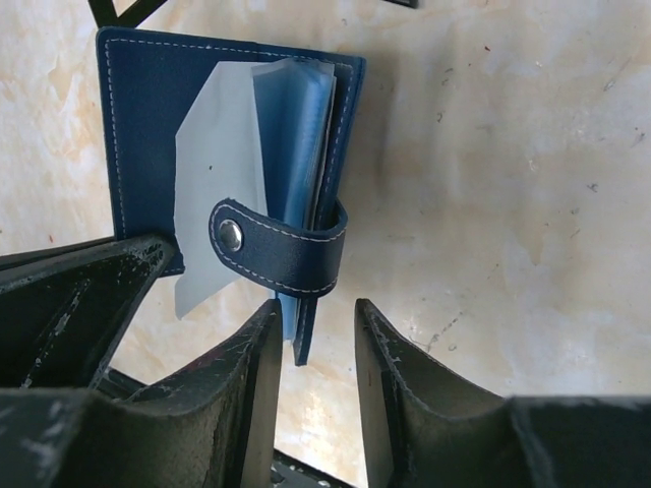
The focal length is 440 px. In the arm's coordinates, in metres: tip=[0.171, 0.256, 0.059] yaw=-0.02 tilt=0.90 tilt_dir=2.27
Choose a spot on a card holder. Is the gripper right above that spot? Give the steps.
Card holder: pixel (158, 65)
Spot straight below the gripper: (319, 307)
Offset right in the image ~ -0.067 m
Offset up in the image ~ 0.081 m
Image right, in the arm's axes = (cos(yaw), sin(yaw)) = (cos(-0.02), sin(-0.02)) = (1.000, -0.020)
Image up, in the arm's axes = (-sin(yaw), cos(yaw)) = (0.020, 1.000)
Move = offset right * image right + offset up * image up = -0.067 * (1.000, -0.020) + 0.081 * (0.020, 1.000) = (-0.065, 0.082) m
Goal = tip + move = (0.171, 0.256) + (-0.065, 0.082) = (0.106, 0.338) m
Distance to move = sqrt((-0.065)**2 + 0.082**2) = 0.105 m
Lined up (within 0.02 m)? 0.105 >= 0.02, so no
